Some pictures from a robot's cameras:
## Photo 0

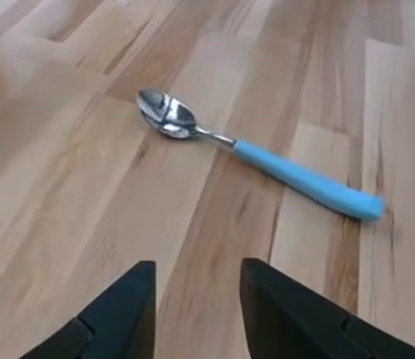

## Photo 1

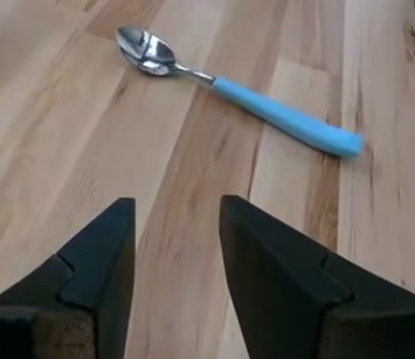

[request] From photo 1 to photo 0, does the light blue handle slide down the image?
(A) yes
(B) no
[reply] A
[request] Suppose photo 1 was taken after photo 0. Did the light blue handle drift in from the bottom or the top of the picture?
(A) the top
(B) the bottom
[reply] B
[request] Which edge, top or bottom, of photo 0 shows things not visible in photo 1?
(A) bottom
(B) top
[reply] B
